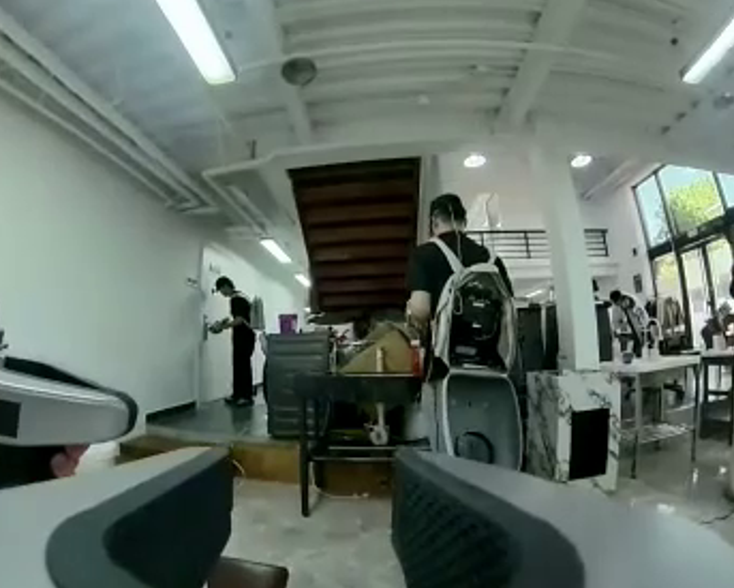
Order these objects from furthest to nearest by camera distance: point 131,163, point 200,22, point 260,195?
1. point 260,195
2. point 131,163
3. point 200,22

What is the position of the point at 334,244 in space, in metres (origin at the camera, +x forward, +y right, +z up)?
(3.719, -0.366, 0.575)

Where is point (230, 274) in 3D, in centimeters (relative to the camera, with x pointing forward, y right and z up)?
(423.1, -190.4, 26.7)

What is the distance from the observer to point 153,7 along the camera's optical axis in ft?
3.871

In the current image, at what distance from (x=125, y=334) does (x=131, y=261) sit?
0.645 metres

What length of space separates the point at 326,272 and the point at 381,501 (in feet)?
8.792

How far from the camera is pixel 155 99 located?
1867mm

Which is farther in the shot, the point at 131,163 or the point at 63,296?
the point at 131,163

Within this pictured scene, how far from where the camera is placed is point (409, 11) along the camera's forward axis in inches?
60.08

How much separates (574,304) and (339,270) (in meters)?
2.547

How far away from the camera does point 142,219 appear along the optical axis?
2487 millimetres

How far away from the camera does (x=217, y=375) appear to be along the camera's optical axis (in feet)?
12.509

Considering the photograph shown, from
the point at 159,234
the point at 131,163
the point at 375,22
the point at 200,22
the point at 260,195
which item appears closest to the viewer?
the point at 200,22

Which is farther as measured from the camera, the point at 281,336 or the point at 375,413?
the point at 281,336

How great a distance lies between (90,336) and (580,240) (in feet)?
12.507

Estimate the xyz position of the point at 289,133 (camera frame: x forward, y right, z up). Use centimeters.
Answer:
(254.2, -63.4, 139.0)

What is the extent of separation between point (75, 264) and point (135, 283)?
671mm

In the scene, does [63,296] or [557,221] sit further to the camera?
[557,221]

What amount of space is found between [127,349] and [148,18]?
2.476m

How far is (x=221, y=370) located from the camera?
154.16 inches

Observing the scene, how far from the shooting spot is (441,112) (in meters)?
2.465

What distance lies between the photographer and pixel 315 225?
3.529 m

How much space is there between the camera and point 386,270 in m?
3.902
